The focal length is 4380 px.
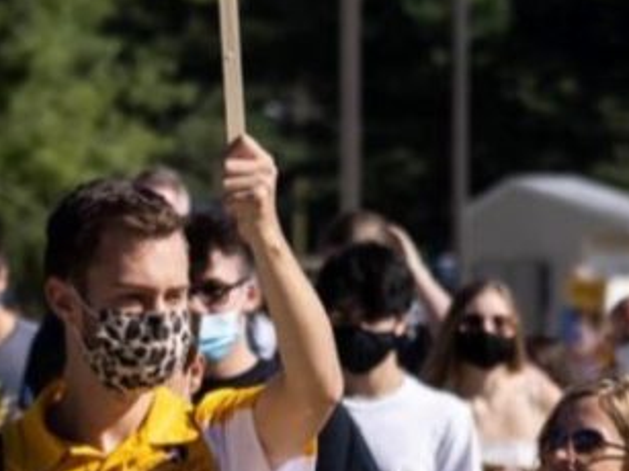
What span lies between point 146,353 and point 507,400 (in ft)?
24.8

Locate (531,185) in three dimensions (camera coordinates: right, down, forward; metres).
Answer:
(3.26, -0.75, 65.83)

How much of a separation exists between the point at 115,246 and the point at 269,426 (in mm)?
376

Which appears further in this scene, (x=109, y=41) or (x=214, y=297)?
(x=109, y=41)

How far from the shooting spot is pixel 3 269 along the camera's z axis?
1601cm

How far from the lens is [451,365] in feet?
46.9

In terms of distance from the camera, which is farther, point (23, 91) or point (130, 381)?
point (23, 91)

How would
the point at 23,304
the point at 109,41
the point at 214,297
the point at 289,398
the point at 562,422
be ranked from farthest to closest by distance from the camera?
1. the point at 109,41
2. the point at 23,304
3. the point at 214,297
4. the point at 562,422
5. the point at 289,398

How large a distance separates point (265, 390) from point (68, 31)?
55486mm

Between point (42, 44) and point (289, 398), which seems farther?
point (42, 44)

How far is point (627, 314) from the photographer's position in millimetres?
14997

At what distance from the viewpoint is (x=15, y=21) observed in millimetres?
60616

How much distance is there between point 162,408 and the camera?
23.3 ft

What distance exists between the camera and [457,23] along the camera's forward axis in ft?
144

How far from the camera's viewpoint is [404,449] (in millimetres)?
11923

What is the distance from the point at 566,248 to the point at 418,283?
44.8 m

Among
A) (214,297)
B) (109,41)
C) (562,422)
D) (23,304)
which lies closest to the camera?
(562,422)

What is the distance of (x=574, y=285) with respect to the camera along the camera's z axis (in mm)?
39179

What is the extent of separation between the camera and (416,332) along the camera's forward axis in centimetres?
1574

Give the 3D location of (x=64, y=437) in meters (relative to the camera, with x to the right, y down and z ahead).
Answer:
(-0.40, 0.32, 7.05)

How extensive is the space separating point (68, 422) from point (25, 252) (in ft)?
175

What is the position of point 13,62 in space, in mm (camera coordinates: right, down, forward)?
(-4142, -2381, 60206)

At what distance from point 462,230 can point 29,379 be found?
3338cm
